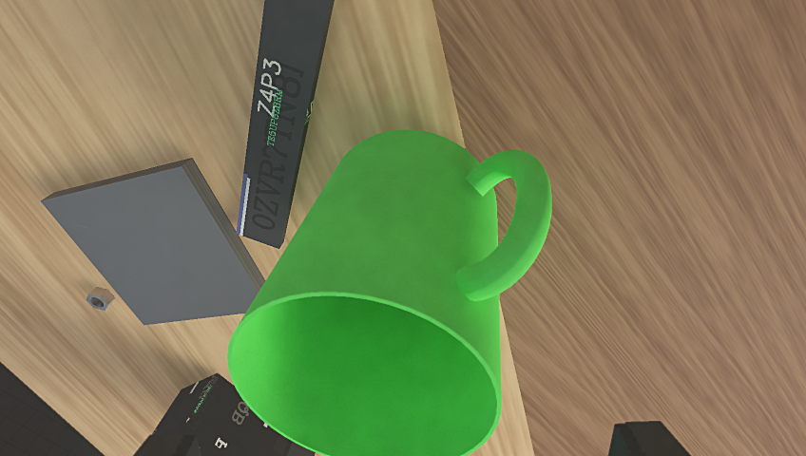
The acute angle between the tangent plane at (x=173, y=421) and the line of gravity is 0°.
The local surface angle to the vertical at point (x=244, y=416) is 0°.
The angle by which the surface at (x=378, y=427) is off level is 90°.
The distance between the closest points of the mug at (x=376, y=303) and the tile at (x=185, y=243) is 2 inches.
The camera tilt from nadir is 36°.
